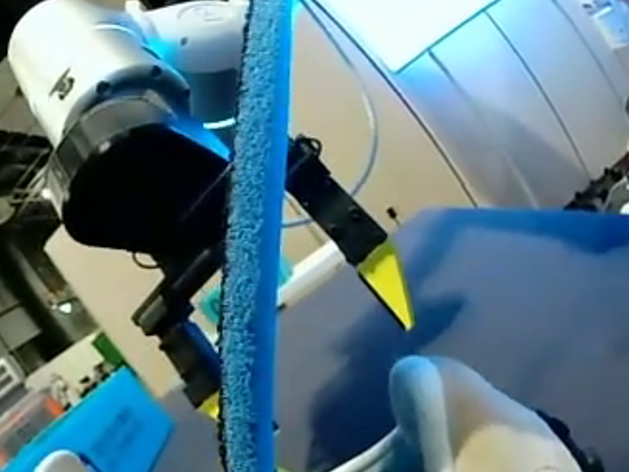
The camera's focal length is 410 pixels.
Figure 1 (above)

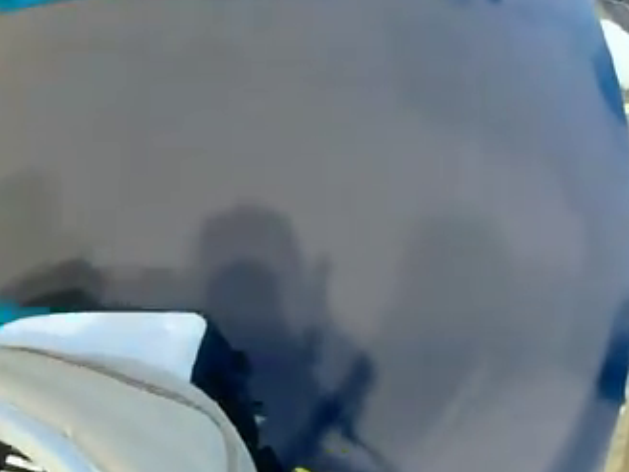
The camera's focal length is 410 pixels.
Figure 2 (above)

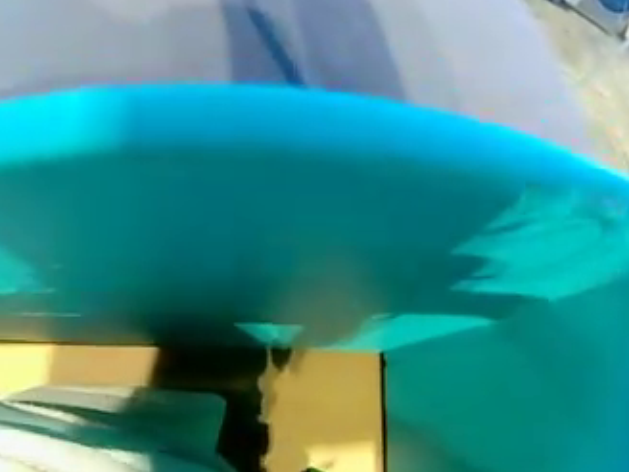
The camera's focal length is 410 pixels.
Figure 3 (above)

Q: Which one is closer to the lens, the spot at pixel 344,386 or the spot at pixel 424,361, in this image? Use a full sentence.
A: Weighing the spot at pixel 344,386 against the spot at pixel 424,361 for camera distance, the nearer is the spot at pixel 424,361.
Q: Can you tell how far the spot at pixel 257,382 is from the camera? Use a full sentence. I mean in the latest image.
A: From the lens, the spot at pixel 257,382 is about 0.15 meters away.
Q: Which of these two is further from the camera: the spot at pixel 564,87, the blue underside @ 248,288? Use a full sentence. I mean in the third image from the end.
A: Ranking the spot at pixel 564,87 and the blue underside @ 248,288 by depth, the farther comes out as the spot at pixel 564,87.
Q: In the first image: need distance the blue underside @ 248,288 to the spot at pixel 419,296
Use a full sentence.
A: The real-world distance between the blue underside @ 248,288 and the spot at pixel 419,296 is approximately 0.44 meters.
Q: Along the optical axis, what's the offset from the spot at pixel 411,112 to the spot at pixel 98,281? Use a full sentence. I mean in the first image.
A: Compared with the spot at pixel 411,112, the spot at pixel 98,281 is farther from the lens by 0.45 meters.
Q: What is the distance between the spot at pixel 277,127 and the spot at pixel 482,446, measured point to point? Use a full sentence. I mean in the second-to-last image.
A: The distance of the spot at pixel 277,127 from the spot at pixel 482,446 is about 0.42 meters.
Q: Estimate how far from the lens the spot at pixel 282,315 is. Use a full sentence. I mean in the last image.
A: The estimated depth of the spot at pixel 282,315 from the camera is 0.10 meters.
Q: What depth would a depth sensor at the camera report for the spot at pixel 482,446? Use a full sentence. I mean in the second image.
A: The range from the camera to the spot at pixel 482,446 is 0.40 meters.
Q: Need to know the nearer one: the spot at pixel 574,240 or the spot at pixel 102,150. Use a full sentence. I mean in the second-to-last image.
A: When the spot at pixel 574,240 and the spot at pixel 102,150 are compared by distance to the camera, the closer is the spot at pixel 102,150.
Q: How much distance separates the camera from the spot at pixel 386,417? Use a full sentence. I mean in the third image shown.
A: Relative to the camera, the spot at pixel 386,417 sits at a depth of 0.16 meters.
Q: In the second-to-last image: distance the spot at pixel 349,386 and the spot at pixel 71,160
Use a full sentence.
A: A string stretched from the spot at pixel 349,386 to the spot at pixel 71,160 would measure 0.37 meters.
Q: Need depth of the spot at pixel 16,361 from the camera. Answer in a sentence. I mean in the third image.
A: The distance between the camera and the spot at pixel 16,361 comes out to 0.13 meters.
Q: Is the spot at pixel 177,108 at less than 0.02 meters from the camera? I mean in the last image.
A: No.
